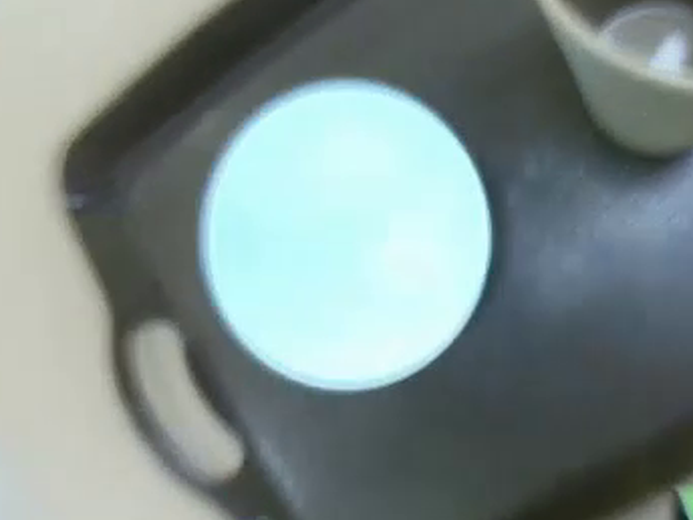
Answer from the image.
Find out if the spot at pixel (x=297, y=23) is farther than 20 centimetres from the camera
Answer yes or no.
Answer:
Yes
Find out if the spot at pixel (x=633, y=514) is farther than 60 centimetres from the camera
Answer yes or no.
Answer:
No
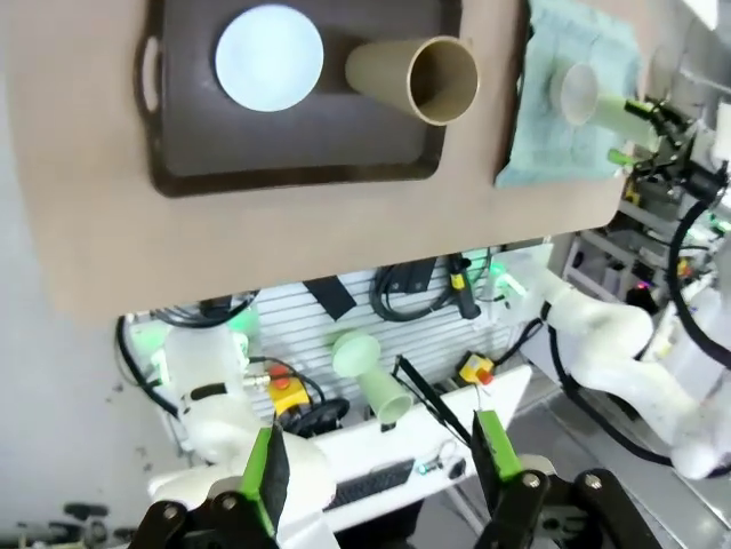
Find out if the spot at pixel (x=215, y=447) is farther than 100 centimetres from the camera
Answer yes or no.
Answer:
No
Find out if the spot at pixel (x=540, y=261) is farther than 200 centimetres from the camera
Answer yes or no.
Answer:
No
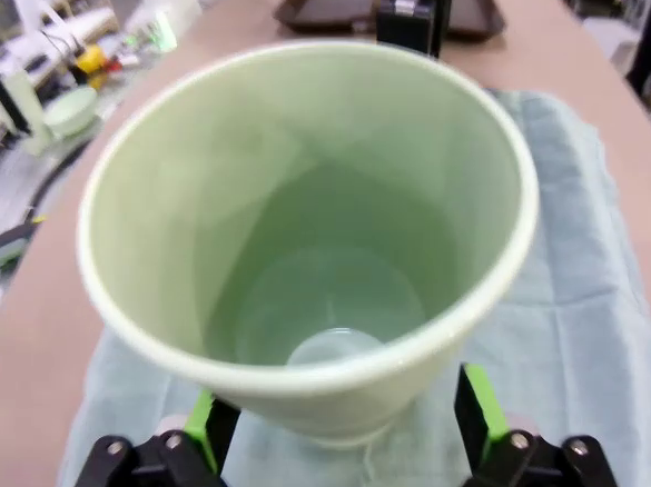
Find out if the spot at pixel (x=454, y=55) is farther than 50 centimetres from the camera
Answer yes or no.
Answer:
No
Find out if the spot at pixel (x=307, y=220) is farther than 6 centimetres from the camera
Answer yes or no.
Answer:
Yes
